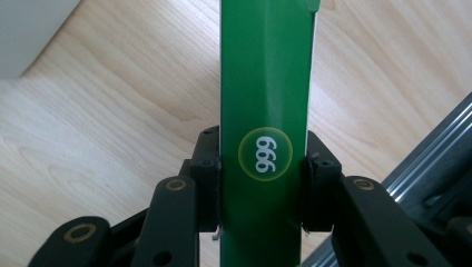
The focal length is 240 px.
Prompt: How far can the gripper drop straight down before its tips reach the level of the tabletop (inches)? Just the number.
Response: 4.9

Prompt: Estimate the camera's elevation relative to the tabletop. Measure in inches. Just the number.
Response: 9.1

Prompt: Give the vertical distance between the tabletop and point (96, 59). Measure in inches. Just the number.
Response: 0.0

